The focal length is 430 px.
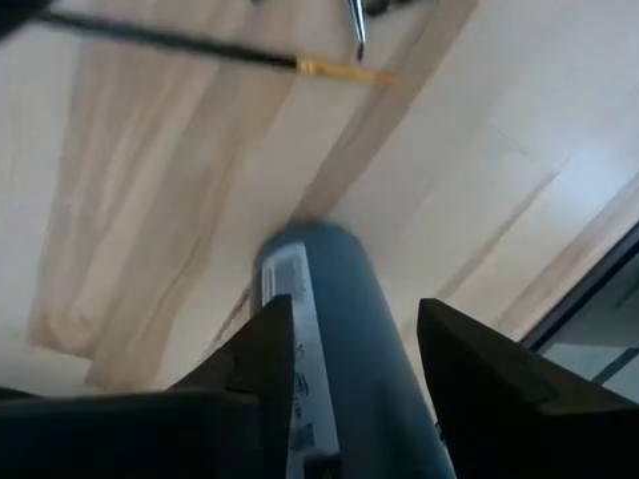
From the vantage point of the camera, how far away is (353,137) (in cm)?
15.6

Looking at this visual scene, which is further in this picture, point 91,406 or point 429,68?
point 429,68

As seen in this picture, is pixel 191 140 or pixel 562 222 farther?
pixel 562 222

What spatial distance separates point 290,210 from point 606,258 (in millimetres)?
153

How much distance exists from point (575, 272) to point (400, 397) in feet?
0.48

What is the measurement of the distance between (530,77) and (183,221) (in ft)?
0.45

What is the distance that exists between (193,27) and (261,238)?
7.8cm

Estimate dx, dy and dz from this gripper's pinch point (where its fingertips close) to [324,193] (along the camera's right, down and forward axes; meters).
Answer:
(-0.011, -0.038, 0.057)

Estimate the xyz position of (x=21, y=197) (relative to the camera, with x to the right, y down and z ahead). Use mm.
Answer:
(-105, -15, 153)

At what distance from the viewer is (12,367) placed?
0.630 ft

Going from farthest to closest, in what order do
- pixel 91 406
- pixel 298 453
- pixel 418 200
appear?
pixel 418 200 > pixel 298 453 > pixel 91 406

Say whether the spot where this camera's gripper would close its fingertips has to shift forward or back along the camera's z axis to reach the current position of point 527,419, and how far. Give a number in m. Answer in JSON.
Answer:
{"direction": "back", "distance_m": 0.052}

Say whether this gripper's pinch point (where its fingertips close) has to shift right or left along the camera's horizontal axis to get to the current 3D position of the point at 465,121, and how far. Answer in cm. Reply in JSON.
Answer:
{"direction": "right", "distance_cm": 4.1}

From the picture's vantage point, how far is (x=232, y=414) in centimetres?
4.3

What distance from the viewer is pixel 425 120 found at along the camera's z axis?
15.6 centimetres

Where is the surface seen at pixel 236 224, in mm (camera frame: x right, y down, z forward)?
(-32, -6, 169)

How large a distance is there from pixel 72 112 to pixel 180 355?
0.11 m

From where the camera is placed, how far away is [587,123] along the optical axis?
0.16 meters

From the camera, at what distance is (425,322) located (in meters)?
0.10

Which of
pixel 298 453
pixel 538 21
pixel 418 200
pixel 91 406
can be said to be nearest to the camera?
pixel 91 406

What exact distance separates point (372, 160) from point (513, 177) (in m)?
0.06

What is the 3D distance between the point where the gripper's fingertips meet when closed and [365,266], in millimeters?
51

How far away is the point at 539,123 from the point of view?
161 mm

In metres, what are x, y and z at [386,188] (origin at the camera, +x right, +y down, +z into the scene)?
(0.026, -0.020, 0.168)

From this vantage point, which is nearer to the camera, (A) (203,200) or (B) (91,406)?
(B) (91,406)

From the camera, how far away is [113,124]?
144mm

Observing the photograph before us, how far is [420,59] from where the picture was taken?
14.5 cm
